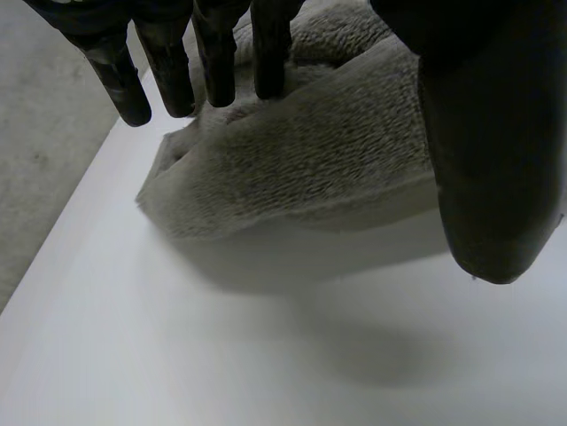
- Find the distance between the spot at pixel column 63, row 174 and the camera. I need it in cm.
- 62.7 cm.
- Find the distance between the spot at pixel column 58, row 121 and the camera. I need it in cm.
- 64.0 cm.
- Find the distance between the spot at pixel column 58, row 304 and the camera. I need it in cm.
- 42.9 cm.
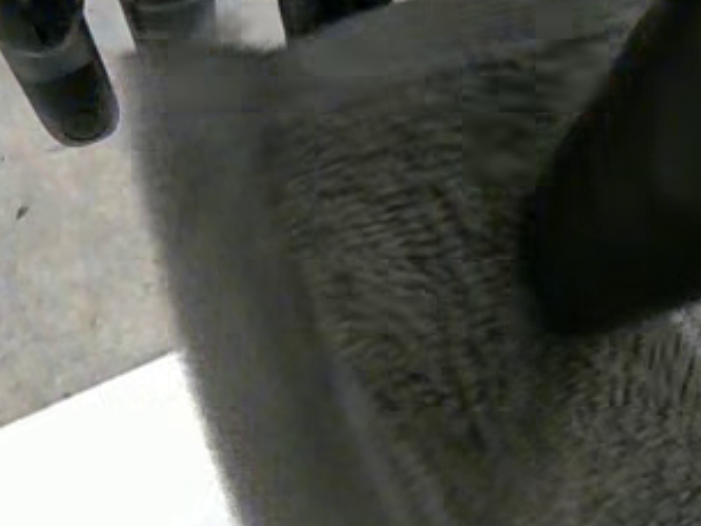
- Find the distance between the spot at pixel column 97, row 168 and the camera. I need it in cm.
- 51.6 cm.
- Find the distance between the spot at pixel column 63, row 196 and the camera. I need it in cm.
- 51.0 cm.
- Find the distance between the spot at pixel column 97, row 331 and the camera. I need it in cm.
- 51.7 cm.
